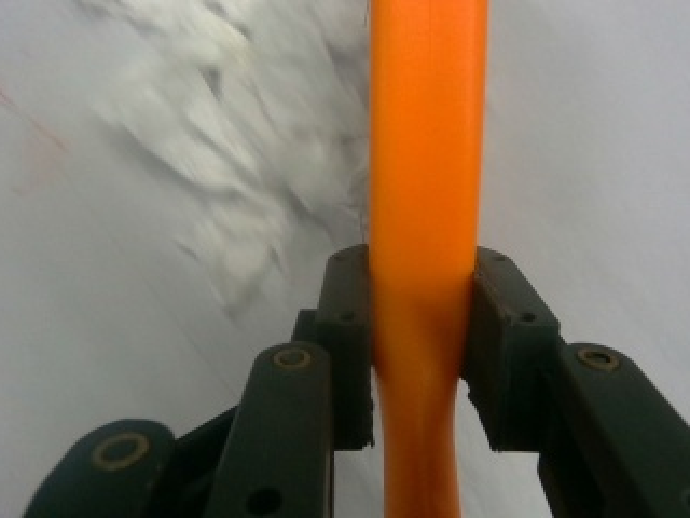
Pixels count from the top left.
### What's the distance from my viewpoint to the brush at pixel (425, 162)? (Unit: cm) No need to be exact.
The depth is 9 cm.

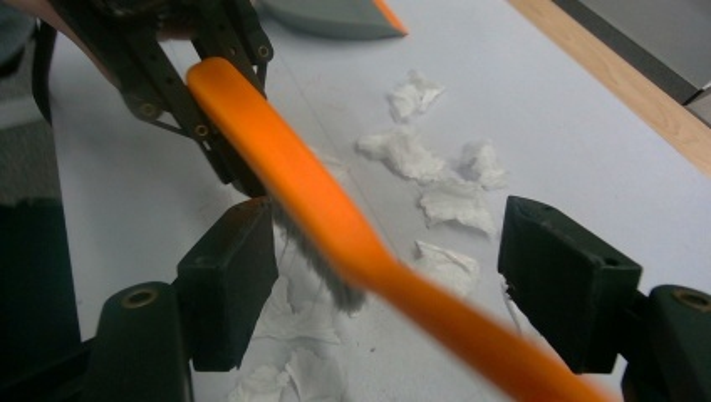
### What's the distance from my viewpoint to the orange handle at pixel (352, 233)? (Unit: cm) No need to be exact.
The depth is 13 cm.

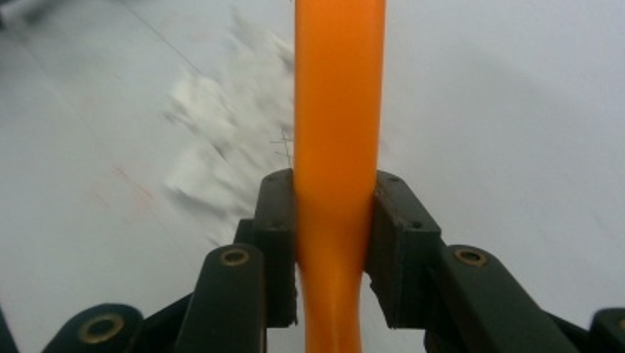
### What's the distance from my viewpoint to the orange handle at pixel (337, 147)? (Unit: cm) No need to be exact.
The depth is 9 cm.

